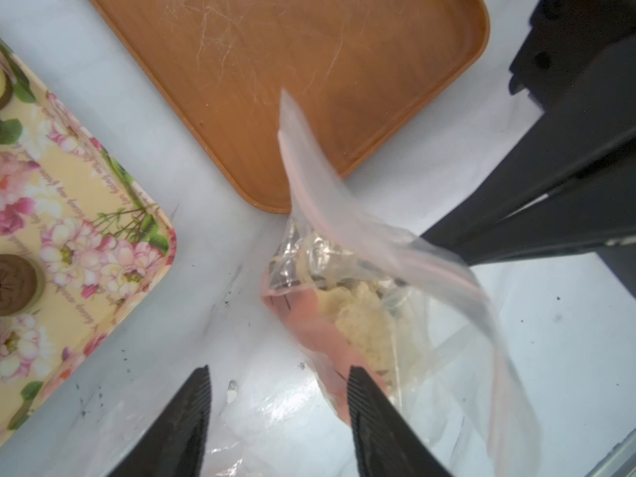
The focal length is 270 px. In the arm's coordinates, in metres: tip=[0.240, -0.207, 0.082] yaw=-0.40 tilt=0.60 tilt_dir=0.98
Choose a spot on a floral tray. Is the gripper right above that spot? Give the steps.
Floral tray: at (102, 231)
Where the gripper would land: (266, 335)
Offset right in the picture ≈ -0.096 m
Offset up in the picture ≈ 0.057 m
Picture right, in the arm's axes = (cos(yaw), sin(yaw)) = (cos(-0.40), sin(-0.40)) = (0.921, -0.389)
Picture up, in the arm's axes = (-sin(yaw), cos(yaw)) = (0.389, 0.921)
Move = offset right × picture right + offset up × picture up = -0.096 × (0.921, -0.389) + 0.057 × (0.389, 0.921) = (-0.066, 0.090) m
Goal = tip + move = (0.240, -0.207) + (-0.066, 0.090) = (0.174, -0.117) m
Length of the move = √((-0.066)² + 0.090²) = 0.112 m
Lined up (within 0.02 m)? 0.112 ≥ 0.02, so no
